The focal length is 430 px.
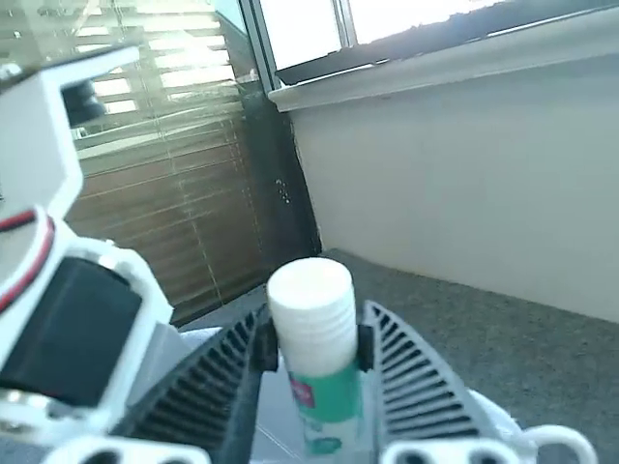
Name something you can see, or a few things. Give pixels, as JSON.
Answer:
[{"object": "glue stick", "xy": [314, 338]}]

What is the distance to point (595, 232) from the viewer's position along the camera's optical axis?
0.423 m

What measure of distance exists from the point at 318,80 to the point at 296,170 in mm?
167

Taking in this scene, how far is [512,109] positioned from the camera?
43.4cm

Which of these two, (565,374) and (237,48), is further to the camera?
(237,48)

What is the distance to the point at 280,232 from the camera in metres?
0.754

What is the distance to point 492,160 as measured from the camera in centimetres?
47.1

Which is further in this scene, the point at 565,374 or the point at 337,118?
the point at 337,118

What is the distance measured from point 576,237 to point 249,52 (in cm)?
52.3

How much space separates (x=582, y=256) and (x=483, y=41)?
23.5cm

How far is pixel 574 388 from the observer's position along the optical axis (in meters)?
0.374

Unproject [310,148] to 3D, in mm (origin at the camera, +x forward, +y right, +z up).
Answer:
(728, -19, 141)

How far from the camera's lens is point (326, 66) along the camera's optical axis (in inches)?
24.24

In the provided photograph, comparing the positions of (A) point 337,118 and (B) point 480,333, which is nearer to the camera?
(B) point 480,333

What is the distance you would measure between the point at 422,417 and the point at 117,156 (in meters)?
0.616

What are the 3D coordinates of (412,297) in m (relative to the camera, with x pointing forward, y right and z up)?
(0.568, 0.118, -0.084)

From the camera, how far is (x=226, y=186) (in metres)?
0.689

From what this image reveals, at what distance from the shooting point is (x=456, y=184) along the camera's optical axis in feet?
1.704
